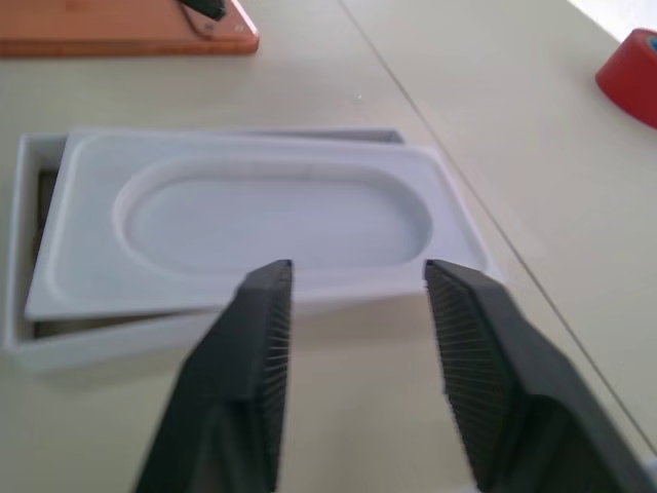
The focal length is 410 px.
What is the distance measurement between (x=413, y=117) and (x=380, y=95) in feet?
0.10

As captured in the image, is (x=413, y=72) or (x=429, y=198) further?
(x=413, y=72)

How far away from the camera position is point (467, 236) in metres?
0.18

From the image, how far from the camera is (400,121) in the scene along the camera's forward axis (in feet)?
0.95

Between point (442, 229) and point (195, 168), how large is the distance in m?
0.11

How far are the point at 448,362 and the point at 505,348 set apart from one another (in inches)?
0.85

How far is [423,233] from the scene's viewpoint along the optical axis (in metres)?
0.18

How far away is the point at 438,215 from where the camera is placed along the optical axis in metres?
0.18

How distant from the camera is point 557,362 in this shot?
0.06 m

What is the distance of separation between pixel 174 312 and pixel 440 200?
128 mm

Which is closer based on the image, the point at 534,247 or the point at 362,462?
the point at 362,462

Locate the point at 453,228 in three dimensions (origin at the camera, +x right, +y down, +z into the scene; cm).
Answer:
(5.8, -0.8, 18.2)

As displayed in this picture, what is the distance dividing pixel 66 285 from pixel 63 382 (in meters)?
0.03

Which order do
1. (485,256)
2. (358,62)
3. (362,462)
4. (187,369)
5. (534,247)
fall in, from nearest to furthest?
(187,369) < (362,462) < (485,256) < (534,247) < (358,62)

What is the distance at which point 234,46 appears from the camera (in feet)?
0.92

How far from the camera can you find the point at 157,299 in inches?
4.98

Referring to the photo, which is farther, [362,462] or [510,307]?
[362,462]

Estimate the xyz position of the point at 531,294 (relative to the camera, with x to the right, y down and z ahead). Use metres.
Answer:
(0.110, 0.025, 0.212)

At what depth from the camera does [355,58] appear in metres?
0.33

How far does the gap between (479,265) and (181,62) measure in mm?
229

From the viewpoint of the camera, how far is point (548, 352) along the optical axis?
62 millimetres

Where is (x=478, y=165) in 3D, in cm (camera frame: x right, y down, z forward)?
(10.8, -5.5, 27.9)

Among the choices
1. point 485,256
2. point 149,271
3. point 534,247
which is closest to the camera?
point 149,271
